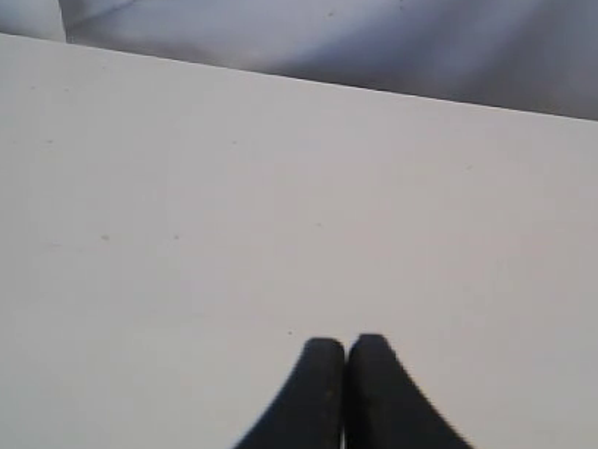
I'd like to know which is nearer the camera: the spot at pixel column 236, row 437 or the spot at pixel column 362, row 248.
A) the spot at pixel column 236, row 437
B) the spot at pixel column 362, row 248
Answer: A)
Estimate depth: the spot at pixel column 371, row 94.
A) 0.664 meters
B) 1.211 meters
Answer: A)
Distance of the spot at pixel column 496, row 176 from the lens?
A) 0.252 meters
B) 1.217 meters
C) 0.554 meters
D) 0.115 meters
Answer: C)
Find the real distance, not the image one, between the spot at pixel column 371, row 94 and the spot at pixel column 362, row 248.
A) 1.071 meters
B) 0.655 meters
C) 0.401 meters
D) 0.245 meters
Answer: D)
